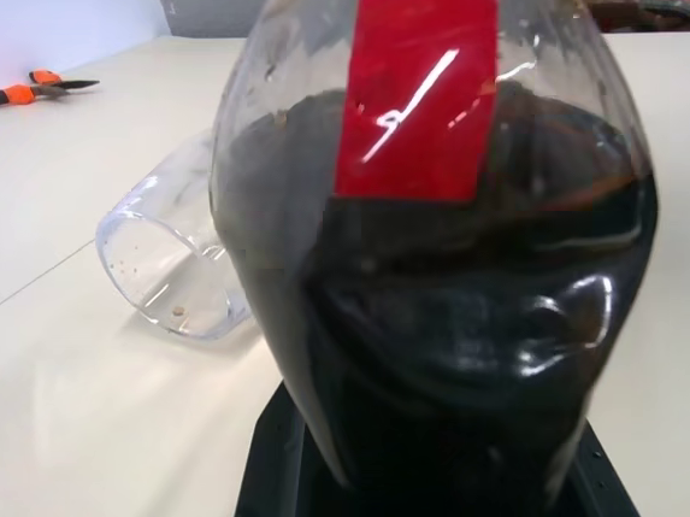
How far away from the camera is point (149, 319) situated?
21.5cm

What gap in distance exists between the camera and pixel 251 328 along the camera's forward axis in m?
0.210

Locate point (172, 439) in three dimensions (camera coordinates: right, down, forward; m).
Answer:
(-0.061, 0.064, 0.167)

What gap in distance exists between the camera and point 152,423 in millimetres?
173

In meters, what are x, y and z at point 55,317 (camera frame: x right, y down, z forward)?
(-0.140, 0.029, 0.232)

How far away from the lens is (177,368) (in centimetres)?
19.6

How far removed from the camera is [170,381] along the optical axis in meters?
0.190

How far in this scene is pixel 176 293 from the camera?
22.7 cm

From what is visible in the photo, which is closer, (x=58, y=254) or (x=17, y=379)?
(x=17, y=379)

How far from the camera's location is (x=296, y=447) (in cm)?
6.3

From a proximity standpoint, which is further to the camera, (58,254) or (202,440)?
(58,254)

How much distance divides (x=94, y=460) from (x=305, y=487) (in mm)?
137

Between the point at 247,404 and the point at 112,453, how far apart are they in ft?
0.158

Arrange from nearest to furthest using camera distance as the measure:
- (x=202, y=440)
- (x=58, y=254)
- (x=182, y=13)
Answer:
(x=202, y=440) < (x=58, y=254) < (x=182, y=13)

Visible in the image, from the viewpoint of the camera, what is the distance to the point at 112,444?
0.167 metres

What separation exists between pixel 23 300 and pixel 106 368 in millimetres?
84

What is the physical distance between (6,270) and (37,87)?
0.422 m
